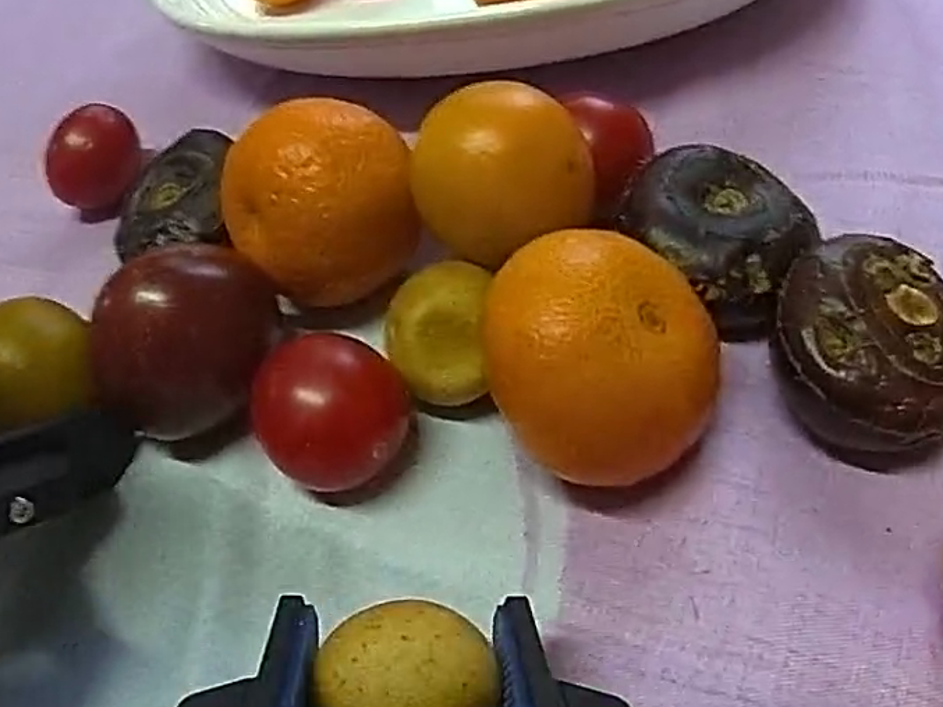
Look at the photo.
1. If you stuck a marker halfway between the orange fruit located at [598, 334] and the small yellow fruit located at [404, 686], which side of the marker would the small yellow fruit located at [404, 686] be on, left or right?
Left.
2. If the small yellow fruit located at [404, 686] were pulled directly toward the orange fruit located at [598, 334], would it move to the right or left in the image?
Right.
